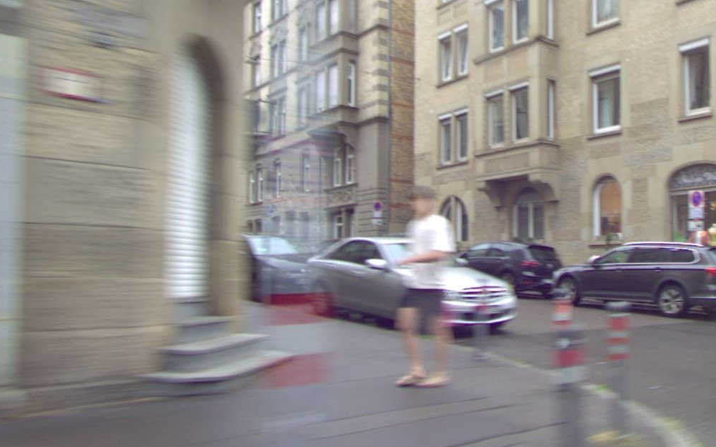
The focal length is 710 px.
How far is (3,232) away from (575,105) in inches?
780

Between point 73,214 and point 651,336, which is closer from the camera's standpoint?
point 73,214

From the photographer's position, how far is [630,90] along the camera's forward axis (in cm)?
2044

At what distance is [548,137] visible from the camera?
22439mm

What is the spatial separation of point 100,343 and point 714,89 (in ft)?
57.2

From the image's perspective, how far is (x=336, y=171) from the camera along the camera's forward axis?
36.6 m

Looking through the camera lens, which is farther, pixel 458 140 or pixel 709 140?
pixel 458 140

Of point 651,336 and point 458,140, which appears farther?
point 458,140

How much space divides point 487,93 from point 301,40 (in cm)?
2340

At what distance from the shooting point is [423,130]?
1163 inches

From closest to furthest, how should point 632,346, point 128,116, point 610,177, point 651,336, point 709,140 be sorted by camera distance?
1. point 128,116
2. point 632,346
3. point 651,336
4. point 709,140
5. point 610,177

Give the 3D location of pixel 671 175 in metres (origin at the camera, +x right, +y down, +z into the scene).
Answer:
(8.87, -1.30, 19.16)

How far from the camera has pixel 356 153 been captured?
112 ft

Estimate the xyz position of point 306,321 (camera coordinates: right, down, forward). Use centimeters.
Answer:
(-67, 128, 970)

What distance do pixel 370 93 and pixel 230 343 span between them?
27627 millimetres

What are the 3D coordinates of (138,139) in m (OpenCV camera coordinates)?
(-1.72, -0.64, 5.92)

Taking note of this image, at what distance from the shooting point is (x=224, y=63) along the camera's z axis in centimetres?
747

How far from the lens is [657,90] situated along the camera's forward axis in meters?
19.6

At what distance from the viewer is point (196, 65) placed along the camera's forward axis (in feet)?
24.4

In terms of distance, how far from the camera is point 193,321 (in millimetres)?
6561

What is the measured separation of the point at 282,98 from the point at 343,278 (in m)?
31.5

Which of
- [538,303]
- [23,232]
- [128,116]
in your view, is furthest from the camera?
[538,303]

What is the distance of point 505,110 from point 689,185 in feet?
23.0
